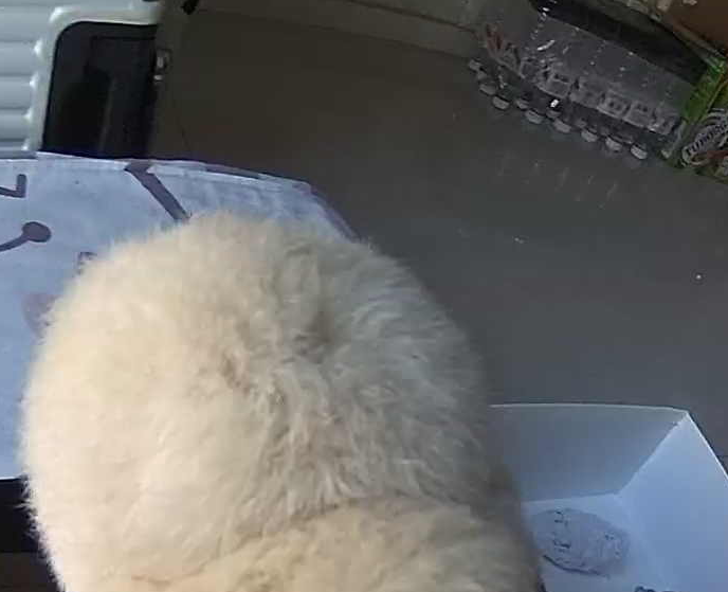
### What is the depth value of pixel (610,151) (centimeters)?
146 cm

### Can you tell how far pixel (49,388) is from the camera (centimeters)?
11 cm

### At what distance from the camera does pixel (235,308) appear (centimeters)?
11 cm

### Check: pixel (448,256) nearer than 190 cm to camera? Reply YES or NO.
YES

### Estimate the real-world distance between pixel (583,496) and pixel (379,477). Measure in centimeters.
60 cm

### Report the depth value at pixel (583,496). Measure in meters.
0.65 m

